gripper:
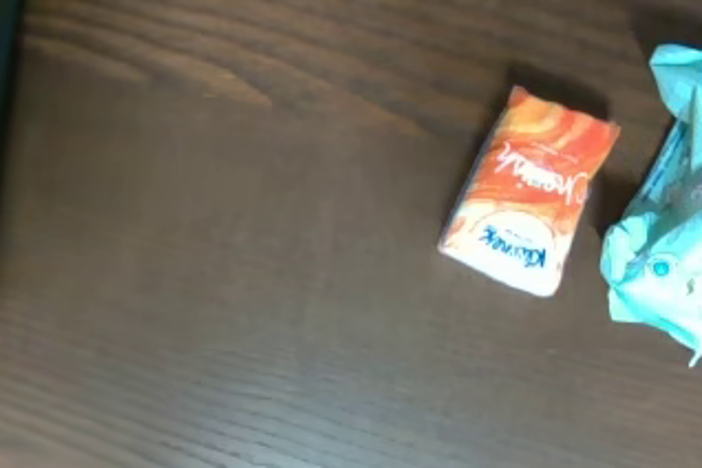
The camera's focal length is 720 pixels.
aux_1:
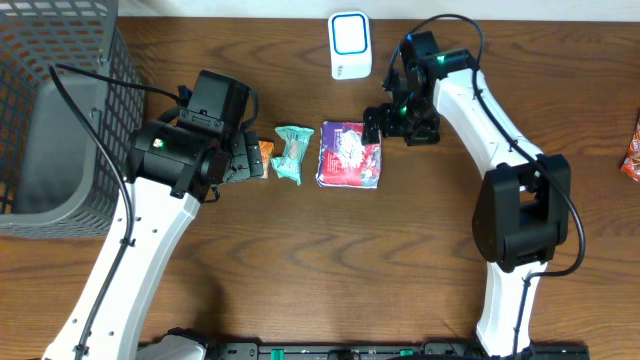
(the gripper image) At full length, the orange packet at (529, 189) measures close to 2.9 inches.
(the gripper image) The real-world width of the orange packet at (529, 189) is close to 1.8 inches.
